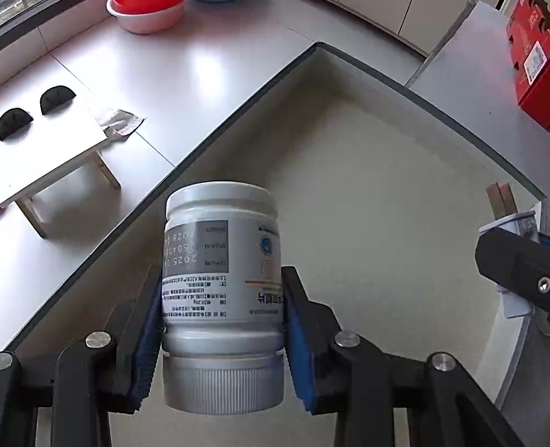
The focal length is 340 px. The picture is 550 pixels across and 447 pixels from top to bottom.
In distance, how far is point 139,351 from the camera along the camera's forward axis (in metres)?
0.075

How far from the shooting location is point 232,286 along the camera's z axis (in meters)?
0.091

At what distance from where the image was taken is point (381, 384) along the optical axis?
0.227 feet

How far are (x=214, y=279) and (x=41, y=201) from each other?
2.795 ft

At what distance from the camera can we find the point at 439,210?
20.5 cm

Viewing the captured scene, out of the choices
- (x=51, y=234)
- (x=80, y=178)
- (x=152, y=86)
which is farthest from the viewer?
(x=152, y=86)

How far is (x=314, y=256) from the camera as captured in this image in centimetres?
17.8

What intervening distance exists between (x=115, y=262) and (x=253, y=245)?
80 mm

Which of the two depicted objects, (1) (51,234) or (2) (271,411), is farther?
(1) (51,234)

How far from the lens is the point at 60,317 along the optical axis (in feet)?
0.404

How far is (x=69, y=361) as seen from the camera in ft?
0.213

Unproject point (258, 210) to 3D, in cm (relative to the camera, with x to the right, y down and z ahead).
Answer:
(-0.5, -0.4, 10.3)

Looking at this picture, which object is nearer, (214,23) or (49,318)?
(49,318)

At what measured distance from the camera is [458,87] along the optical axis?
274 millimetres

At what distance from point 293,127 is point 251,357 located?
0.533 feet

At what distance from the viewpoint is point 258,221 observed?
0.100 metres

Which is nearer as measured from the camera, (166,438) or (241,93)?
(166,438)

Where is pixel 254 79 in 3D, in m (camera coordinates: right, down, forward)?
(-0.055, -0.451, 0.985)

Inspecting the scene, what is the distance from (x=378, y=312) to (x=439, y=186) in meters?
0.103

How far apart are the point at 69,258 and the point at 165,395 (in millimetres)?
728

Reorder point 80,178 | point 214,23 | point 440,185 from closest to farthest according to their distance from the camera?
1. point 440,185
2. point 80,178
3. point 214,23

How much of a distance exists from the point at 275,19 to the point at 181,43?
0.400m

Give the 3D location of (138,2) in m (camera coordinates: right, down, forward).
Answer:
(-0.449, -0.761, 0.896)
